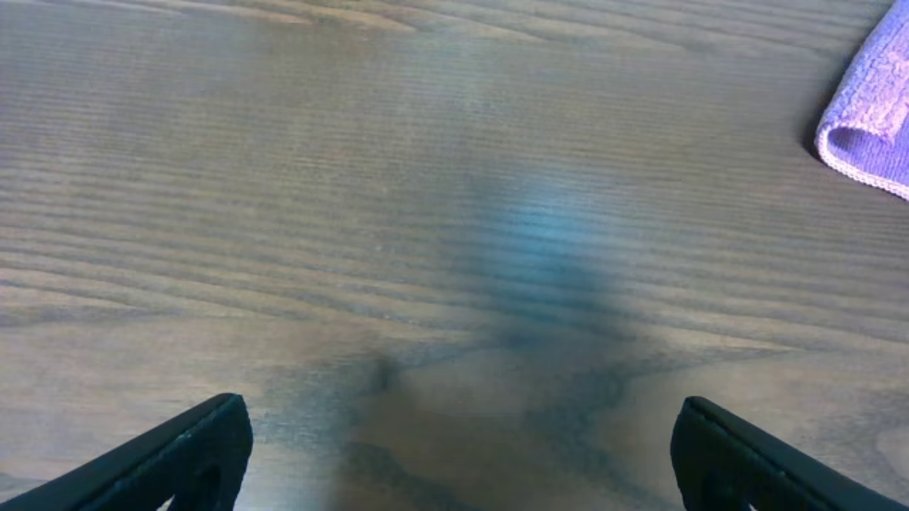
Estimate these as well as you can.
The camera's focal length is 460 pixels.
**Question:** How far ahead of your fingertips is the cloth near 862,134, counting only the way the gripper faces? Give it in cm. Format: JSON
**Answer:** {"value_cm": 17.6}

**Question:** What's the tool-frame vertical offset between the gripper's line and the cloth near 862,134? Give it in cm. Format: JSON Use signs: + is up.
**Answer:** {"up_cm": 2.4}

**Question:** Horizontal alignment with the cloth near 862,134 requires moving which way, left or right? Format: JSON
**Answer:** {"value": "right"}

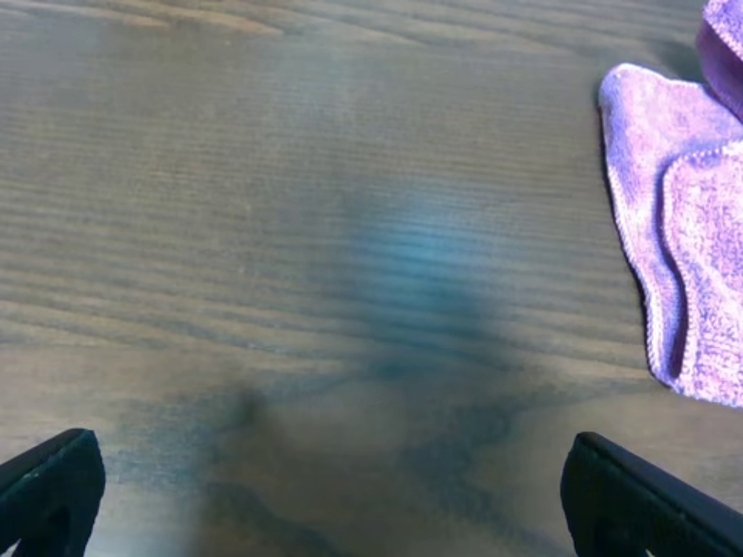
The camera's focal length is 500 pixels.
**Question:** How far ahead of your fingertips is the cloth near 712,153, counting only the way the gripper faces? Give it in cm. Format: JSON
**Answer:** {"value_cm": 16.5}

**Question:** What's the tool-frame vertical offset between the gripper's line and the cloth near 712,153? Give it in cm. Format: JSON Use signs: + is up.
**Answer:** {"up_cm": 2.3}

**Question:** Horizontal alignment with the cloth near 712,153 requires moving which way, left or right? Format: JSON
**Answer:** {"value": "right"}

